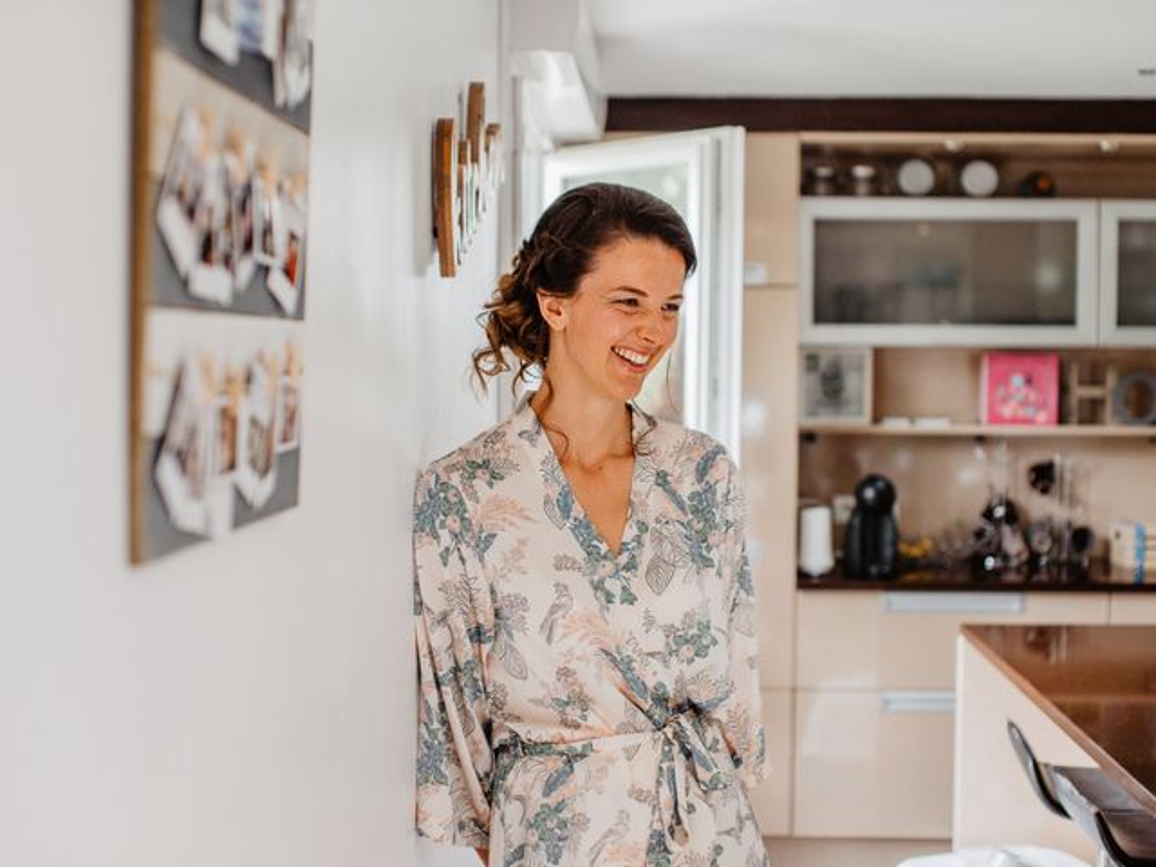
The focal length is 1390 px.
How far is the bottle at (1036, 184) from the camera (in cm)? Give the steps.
Opposite edges: (1017, 187), (1056, 187)
True size ≈ 13.5 cm
Apparent size = 1056 - 1017 = 39 px
Distance = focal length * true size / apparent size = 1390 * 13.5 / 39 = 481.2 cm
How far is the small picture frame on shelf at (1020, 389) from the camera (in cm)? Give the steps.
Opposite edges: (979, 388), (1059, 388)
True size ≈ 27.4 cm
Apparent size = 1059 - 979 = 80 px
Distance = focal length * true size / apparent size = 1390 * 27.4 / 80 = 476.1 cm
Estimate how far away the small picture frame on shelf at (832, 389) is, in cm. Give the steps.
Opposite edges: (836, 346), (836, 422)
True size ≈ 25.5 cm
Apparent size = 422 - 346 = 76 px
Distance = focal length * true size / apparent size = 1390 * 25.5 / 76 = 466.4 cm
